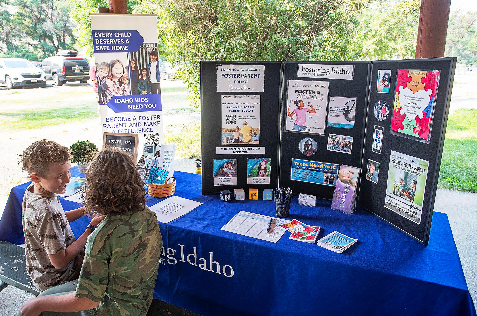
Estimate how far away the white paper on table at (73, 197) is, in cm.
236.7
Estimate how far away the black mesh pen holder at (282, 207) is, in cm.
202.5
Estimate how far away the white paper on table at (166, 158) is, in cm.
245.3
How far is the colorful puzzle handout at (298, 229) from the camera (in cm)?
187.6
